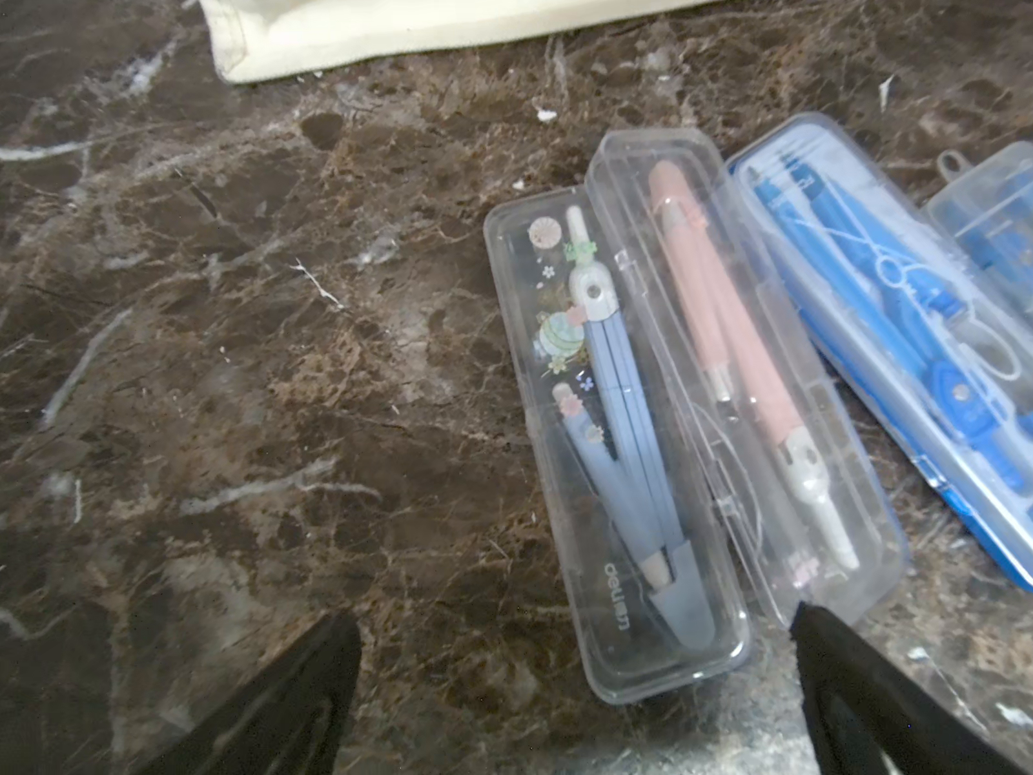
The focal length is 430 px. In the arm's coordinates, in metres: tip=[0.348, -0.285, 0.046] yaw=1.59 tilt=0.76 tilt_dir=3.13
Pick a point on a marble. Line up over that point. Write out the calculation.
Marble: at (226, 335)
Spot straight below the gripper: (571, 613)
Error right in the image: about -0.116 m
Error up in the image: about 0.078 m
Image right, in the arm's axes = (cos(yaw), sin(yaw)) = (cos(1.59), sin(1.59)) = (-0.019, 1.000)
Image up, in the arm's axes = (-sin(yaw), cos(yaw)) = (-1.000, -0.019)
Move = error right * image right + error up * image up = -0.116 * (-0.019, 1.000) + 0.078 * (-1.000, -0.019) = (-0.076, -0.117) m
Goal = tip + move = (0.348, -0.285) + (-0.076, -0.117) = (0.272, -0.402) m
Distance to move = sqrt((-0.076)^2 + (-0.117)^2) = 0.140 m
Lined up before the move (within 0.02 m)? 0.140 >= 0.02, so no
